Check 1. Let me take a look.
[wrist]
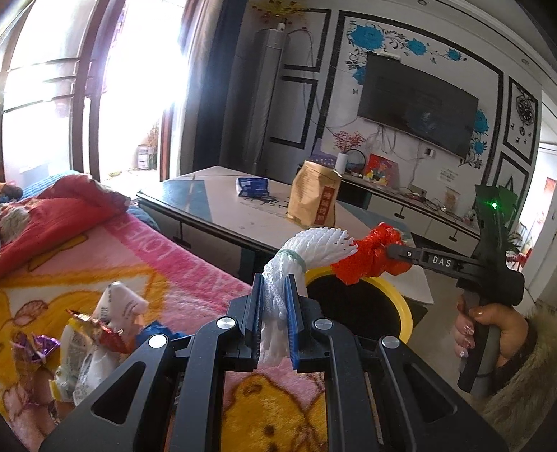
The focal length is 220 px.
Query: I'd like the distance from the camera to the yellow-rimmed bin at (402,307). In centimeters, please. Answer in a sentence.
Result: It's about 42.4 cm away.
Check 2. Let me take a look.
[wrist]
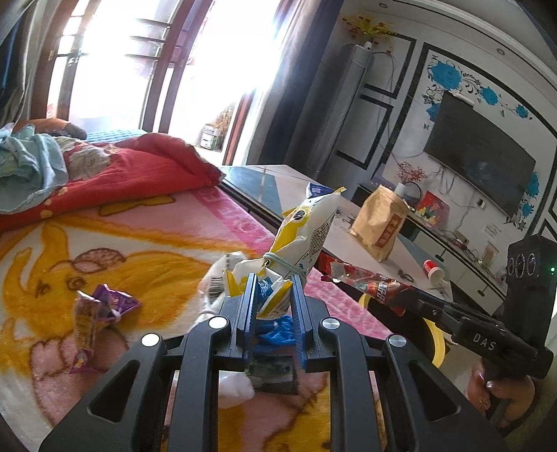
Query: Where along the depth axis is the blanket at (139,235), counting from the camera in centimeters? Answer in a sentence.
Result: Its depth is about 29.8 cm.
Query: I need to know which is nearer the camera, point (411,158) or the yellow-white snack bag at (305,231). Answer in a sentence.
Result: The closer one is the yellow-white snack bag at (305,231).
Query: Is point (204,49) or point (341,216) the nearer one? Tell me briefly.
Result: Point (341,216).
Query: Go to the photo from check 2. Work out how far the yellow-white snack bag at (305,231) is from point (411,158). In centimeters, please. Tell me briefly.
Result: Somewhere around 236.5 cm.
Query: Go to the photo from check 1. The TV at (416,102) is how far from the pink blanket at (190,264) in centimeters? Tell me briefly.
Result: Looks like 235.5 cm.
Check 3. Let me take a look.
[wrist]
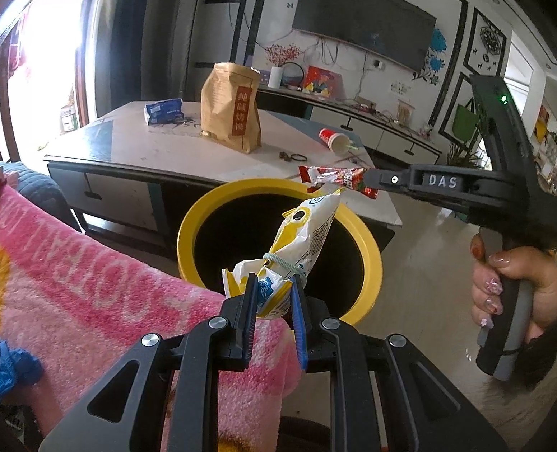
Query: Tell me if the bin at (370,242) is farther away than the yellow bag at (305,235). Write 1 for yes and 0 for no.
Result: 1
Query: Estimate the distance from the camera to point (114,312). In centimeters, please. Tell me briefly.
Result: Around 12.0 cm.
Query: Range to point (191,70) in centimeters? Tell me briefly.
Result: 158.7 cm.
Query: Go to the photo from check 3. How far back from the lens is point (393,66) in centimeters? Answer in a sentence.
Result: Its depth is about 145.5 cm.
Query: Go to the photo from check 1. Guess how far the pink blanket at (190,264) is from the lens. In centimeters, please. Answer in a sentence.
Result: I'd estimate 35.5 cm.
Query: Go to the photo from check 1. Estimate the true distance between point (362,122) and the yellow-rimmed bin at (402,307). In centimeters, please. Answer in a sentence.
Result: They're about 206.5 cm apart.
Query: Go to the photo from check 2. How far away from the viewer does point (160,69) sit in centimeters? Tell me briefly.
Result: Around 101.3 cm.
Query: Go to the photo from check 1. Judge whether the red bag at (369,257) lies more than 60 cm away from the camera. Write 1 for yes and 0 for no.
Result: 0
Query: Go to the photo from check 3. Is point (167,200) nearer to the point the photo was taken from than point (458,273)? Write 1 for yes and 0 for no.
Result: 1
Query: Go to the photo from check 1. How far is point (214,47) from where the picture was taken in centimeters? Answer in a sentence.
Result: It's roughly 132.5 cm from the lens.
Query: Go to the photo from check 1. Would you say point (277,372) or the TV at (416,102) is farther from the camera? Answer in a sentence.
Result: I'd go with the TV at (416,102).
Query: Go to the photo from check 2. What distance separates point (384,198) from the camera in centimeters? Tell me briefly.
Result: Somewhere near 78.1 cm.
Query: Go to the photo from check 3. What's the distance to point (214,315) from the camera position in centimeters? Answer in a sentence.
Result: That's 14.4 cm.
